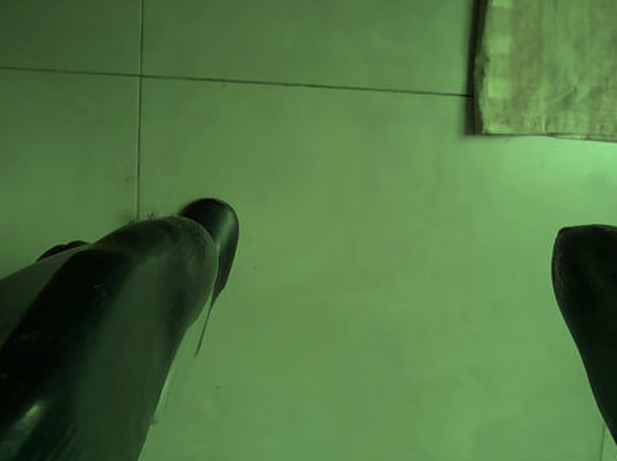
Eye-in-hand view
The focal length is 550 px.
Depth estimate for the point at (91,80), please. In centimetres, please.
Roughly 59.8 cm from the viewpoint.
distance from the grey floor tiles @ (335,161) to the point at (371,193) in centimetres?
5.7 cm
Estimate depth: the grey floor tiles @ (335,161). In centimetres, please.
Its depth is about 61.9 cm.
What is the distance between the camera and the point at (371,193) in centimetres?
Looks like 62.7 cm.
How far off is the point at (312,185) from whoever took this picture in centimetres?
62.2 cm.
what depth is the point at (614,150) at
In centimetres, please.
63.6 cm from the camera.
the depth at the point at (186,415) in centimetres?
Approximately 65.7 cm.
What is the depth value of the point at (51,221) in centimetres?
Depth: 61.8 cm.
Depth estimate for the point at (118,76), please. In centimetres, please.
Looks like 59.8 cm.
